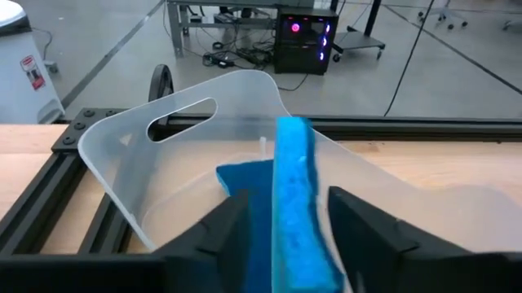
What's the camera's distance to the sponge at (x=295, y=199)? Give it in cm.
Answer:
10.1 centimeters
